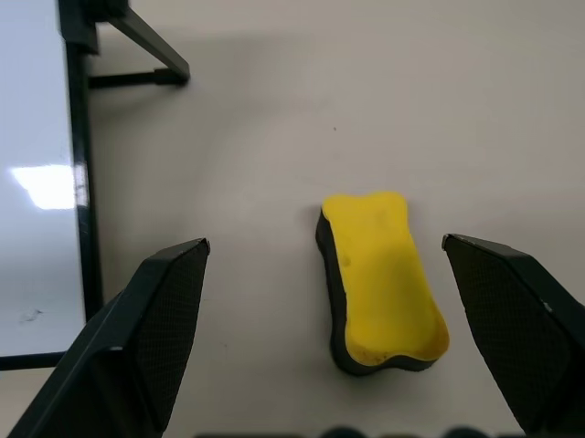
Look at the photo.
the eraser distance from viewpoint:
130mm.
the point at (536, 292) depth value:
68mm.
